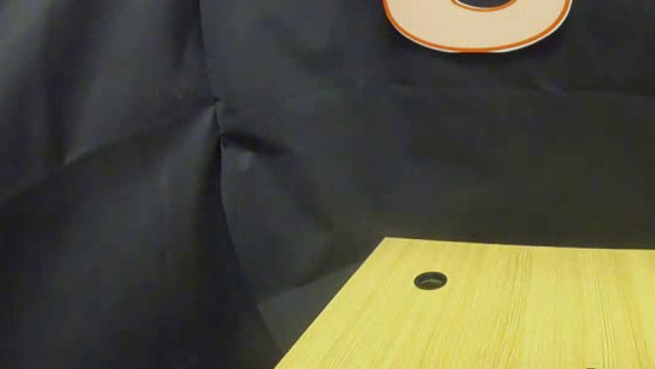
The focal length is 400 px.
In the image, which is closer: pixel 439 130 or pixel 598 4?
pixel 598 4

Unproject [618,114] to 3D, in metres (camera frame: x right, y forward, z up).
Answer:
(0.380, 0.408, 0.119)

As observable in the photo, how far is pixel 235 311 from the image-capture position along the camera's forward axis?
610 mm

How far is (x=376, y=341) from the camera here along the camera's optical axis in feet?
1.466

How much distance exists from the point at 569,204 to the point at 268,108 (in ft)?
1.606

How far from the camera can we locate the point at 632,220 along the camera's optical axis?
453 millimetres

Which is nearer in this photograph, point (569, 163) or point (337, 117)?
point (569, 163)

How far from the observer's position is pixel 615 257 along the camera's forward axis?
18.43 inches

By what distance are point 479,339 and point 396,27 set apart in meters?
0.492

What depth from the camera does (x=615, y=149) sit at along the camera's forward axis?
1.407 ft

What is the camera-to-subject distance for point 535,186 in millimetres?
516

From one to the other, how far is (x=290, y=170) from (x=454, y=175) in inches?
10.30

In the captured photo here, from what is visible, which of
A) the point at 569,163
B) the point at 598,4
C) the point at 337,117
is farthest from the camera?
the point at 337,117

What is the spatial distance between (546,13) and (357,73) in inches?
11.53

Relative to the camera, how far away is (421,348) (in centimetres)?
41.4

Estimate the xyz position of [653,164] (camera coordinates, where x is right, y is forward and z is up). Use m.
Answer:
(0.450, 0.405, 0.042)

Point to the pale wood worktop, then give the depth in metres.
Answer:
[502,313], 0.435 metres

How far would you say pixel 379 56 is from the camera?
55.3 cm
